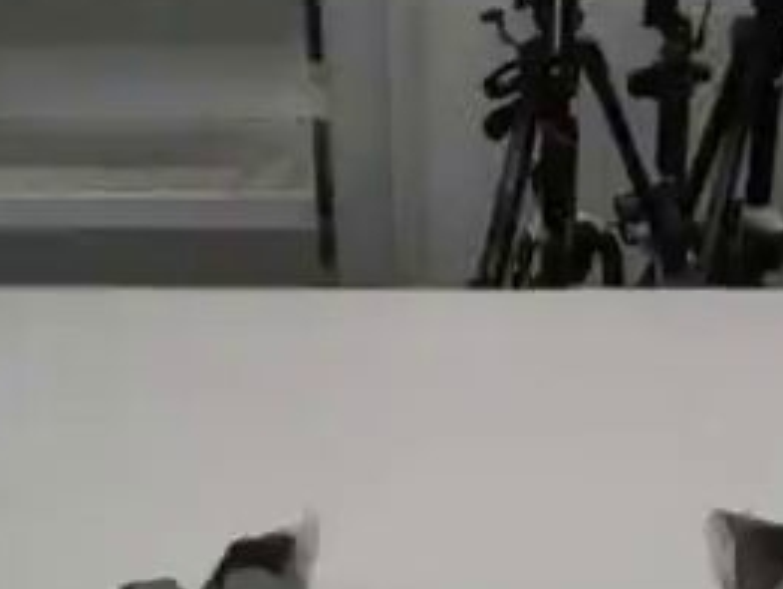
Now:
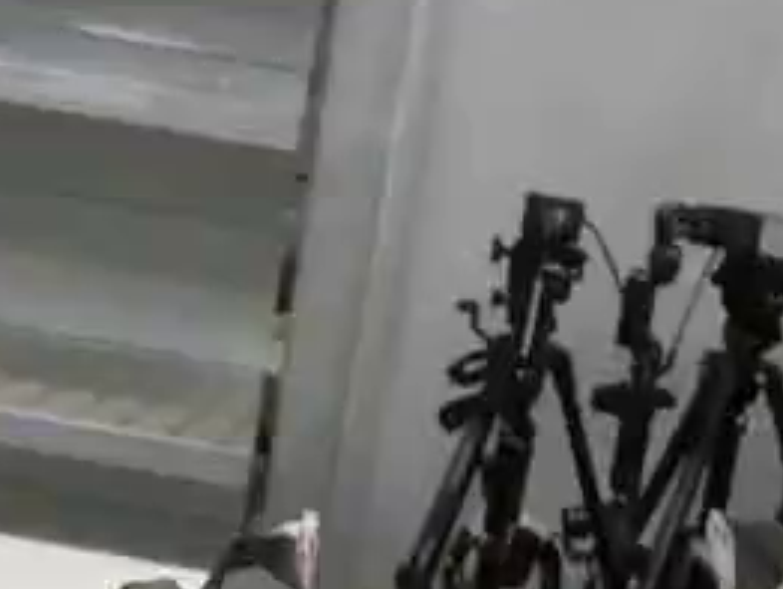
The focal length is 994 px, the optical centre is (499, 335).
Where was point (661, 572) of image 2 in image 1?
[716, 244]
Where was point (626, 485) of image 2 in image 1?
[672, 166]
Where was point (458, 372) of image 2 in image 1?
[494, 84]
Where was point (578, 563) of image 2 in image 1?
[636, 246]
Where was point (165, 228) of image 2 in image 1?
out of view
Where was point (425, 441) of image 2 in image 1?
[475, 152]
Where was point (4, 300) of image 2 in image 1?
[43, 96]
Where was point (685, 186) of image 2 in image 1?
out of view
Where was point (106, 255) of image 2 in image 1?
[127, 32]
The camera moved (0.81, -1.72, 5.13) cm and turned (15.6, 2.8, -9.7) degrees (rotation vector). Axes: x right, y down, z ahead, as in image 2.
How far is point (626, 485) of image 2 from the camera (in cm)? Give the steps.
In image 1: (672, 166)
Lens distortion: small
Corrected for the turn = (672, 166) rotated by (-15.6, -2.8, 9.7) degrees = (624, 465)
Parallax in y = 465 − 485 = -20 px
Pixels from centre = 465 − 335 = 130 px
Depth = (focal length × move down − pixels from centre × move ahead) ÷ parallax = (994 × (-1.72) − 130 × 5.13) ÷ (-20) = (-1709.68 − 666.9) ÷ (-20) = -2376.58 ÷ (-20) = 118.8 cm
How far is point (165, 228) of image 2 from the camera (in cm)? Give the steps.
In image 1: out of view, so can't triangulate
Depth by eye ≈ 139.9 cm
